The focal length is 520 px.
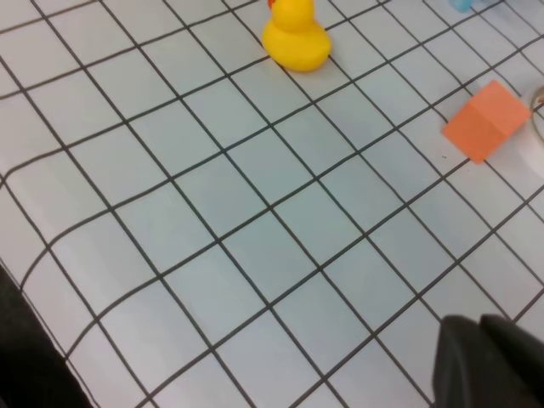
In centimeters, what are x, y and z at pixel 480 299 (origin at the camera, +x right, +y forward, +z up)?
(13.6, 32.5, -5.0)

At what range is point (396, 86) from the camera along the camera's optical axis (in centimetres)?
39.0

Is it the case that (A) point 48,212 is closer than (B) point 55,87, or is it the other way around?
(A) point 48,212

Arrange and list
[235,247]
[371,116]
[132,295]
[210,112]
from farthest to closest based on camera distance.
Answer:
[371,116]
[210,112]
[235,247]
[132,295]

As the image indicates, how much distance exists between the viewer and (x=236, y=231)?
0.998 ft

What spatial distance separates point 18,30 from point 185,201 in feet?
0.510

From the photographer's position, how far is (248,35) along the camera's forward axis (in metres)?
0.376

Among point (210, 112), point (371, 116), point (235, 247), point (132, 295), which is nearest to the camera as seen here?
point (132, 295)

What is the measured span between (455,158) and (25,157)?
0.283 metres

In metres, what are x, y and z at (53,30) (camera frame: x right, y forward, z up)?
(-0.134, 0.336, 0.122)

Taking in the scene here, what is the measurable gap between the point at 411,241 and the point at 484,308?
60 millimetres

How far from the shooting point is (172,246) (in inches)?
11.44

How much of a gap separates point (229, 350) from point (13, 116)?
184 mm

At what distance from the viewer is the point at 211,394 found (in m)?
0.260

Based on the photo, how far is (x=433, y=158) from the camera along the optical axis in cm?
36.8

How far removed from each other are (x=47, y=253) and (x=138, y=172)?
6.8cm

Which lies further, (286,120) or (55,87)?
(286,120)

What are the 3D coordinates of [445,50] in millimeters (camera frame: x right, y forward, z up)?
(148, 422, 137)

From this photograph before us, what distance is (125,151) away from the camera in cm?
31.0

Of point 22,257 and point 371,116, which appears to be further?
point 371,116

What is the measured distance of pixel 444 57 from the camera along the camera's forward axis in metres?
0.418

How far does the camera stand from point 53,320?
26.6 centimetres

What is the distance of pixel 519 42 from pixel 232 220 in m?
0.321
